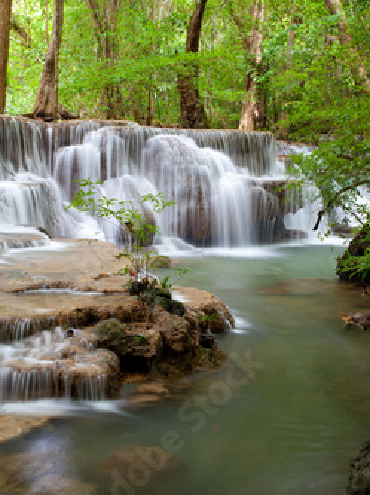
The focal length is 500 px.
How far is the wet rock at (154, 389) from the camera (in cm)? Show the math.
Edge pixels: (136, 388), (169, 391)
Physical size ≈ 29.3 cm
Size in pixels = √((169 − 136)² + (391 − 388)²) = 33 px
Distance = focal length × physical size ÷ size in pixels = 500 × 29.3 ÷ 33 = 443.9 cm
